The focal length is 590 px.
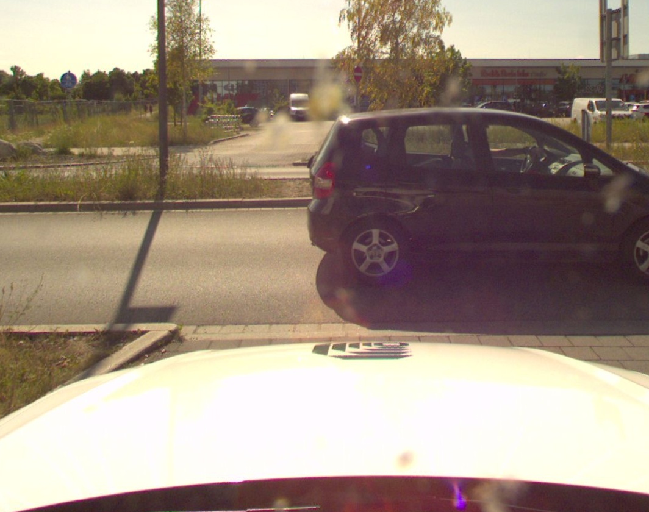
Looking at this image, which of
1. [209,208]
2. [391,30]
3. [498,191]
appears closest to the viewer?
[498,191]

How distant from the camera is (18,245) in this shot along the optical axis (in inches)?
278

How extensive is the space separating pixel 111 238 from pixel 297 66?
57612 mm

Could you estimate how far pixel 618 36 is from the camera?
15.2 m

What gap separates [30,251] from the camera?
22.2ft

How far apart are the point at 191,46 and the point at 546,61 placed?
51313 millimetres

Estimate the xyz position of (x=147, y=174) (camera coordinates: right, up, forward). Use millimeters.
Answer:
(-2770, 1275, 9439)

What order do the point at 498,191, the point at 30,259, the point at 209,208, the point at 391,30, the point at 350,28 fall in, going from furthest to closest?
the point at 350,28 > the point at 391,30 > the point at 209,208 > the point at 30,259 > the point at 498,191

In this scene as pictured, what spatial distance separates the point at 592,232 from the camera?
18.3ft

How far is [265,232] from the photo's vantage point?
5.39m

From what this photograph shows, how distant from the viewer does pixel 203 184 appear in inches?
372

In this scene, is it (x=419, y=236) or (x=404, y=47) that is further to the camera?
(x=404, y=47)

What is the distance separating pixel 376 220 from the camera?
5289mm

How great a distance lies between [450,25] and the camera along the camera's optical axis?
2278 centimetres

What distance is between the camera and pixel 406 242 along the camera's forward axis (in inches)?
204

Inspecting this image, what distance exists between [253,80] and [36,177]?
5787 cm

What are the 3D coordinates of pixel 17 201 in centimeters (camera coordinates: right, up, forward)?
(-462, 83, 923)

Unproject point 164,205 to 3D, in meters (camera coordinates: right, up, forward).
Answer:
(-2.33, 0.74, 8.88)

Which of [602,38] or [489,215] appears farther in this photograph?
[602,38]

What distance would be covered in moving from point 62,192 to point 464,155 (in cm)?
638

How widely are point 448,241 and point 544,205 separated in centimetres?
88

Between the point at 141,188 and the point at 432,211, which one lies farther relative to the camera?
the point at 141,188

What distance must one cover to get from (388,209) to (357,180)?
375 mm
